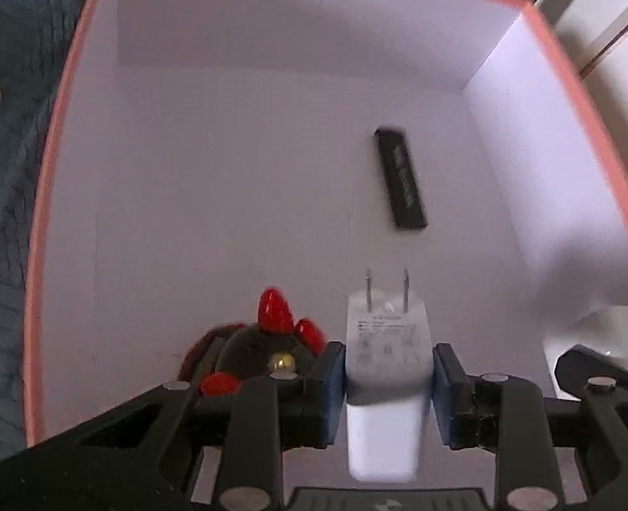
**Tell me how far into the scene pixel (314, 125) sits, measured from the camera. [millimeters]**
359 mm

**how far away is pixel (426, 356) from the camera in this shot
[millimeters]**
135 mm

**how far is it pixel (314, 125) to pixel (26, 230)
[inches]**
8.6 in

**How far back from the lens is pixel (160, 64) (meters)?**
0.343 m

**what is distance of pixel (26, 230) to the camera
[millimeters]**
276 mm

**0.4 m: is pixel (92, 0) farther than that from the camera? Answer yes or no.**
no

